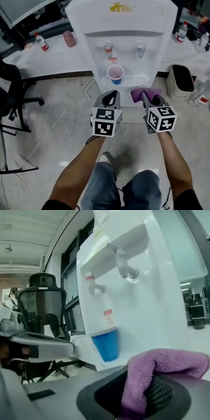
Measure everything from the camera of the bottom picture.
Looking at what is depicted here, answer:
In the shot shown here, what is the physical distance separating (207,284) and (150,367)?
842 mm

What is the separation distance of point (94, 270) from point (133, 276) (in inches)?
6.09

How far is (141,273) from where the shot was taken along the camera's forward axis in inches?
7.07

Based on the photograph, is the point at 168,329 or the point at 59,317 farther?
the point at 59,317

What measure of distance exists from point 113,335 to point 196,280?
79.2 cm

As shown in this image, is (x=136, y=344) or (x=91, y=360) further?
(x=91, y=360)

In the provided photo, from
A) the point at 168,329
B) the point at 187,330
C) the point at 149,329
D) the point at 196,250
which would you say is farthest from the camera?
the point at 196,250

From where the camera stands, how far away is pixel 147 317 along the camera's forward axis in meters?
0.18

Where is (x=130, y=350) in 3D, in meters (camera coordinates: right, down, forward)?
(0.062, 0.093, 0.217)

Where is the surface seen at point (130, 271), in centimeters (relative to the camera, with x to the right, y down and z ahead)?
(5.1, -9.9, 18.5)

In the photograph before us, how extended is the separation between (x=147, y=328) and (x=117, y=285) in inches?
5.34

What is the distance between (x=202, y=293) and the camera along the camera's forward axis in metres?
0.41

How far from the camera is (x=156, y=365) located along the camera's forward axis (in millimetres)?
59

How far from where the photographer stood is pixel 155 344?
16.4cm

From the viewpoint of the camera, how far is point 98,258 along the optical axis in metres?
0.25

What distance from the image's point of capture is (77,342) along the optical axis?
118.6cm

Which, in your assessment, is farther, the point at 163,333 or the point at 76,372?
the point at 76,372

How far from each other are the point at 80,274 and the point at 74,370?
125.4 cm

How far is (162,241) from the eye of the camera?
115 millimetres

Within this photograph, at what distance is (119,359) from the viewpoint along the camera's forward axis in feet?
0.66

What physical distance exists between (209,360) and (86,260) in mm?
353

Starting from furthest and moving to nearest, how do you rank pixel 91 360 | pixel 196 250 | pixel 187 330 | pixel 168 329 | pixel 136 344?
pixel 91 360, pixel 196 250, pixel 136 344, pixel 168 329, pixel 187 330

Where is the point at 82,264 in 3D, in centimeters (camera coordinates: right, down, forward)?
(-8.4, -16.6, 29.1)
